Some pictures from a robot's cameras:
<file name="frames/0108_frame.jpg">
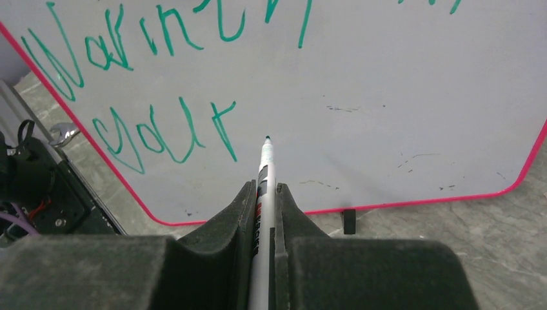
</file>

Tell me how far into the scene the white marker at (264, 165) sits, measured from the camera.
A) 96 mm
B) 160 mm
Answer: B) 160 mm
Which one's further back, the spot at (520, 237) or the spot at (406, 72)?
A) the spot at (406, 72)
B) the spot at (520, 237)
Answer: B) the spot at (520, 237)
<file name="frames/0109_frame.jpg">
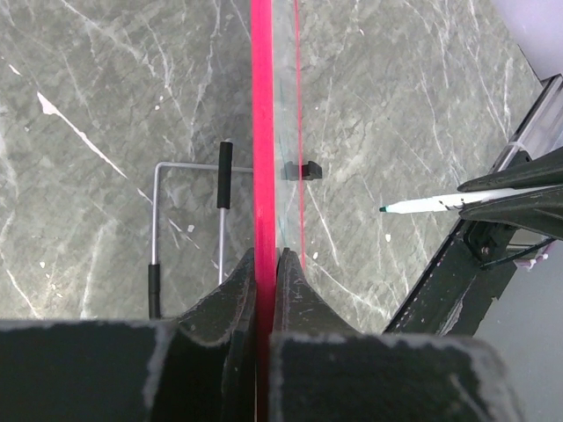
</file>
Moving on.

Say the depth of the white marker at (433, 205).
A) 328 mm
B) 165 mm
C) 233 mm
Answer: C) 233 mm
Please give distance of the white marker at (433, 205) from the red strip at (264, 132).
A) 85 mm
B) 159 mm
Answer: B) 159 mm
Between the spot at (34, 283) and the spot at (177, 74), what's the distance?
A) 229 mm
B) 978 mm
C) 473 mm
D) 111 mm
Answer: A) 229 mm
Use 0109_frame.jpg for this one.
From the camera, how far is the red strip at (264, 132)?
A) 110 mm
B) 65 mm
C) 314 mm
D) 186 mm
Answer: A) 110 mm
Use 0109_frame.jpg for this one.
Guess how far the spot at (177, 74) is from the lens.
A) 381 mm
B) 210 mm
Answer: A) 381 mm
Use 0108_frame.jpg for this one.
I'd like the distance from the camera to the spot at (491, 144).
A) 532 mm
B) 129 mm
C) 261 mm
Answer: C) 261 mm
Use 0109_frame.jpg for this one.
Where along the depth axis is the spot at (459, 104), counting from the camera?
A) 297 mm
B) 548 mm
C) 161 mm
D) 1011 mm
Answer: B) 548 mm
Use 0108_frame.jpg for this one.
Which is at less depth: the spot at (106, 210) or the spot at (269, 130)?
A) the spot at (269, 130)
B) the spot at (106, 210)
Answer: A) the spot at (269, 130)
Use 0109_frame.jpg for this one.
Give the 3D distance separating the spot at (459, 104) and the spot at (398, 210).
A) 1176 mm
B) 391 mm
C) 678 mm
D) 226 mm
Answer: B) 391 mm
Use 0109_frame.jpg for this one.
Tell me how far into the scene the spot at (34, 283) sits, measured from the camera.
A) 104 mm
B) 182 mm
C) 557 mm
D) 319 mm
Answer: D) 319 mm
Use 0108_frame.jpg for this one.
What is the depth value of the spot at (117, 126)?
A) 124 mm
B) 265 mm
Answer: B) 265 mm
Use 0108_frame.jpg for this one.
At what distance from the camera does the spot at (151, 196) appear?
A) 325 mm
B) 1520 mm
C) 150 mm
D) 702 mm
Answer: A) 325 mm
